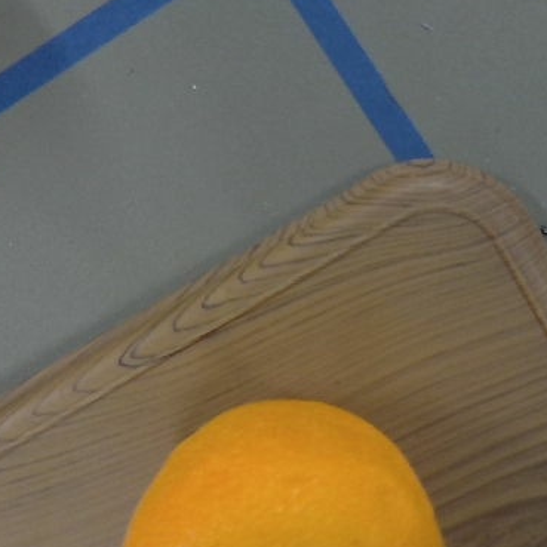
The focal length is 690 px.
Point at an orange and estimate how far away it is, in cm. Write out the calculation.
Pixel: (288, 497)
Edge pixels: (144, 496), (426, 496)
Apparent size = 426 - 144 = 282 px
True size: about 6.4 cm
Distance = focal length * true size / apparent size = 690 * 6.4 / 282 = 15.7 cm
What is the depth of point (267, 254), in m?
0.190
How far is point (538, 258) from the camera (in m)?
0.186
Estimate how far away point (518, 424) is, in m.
0.184
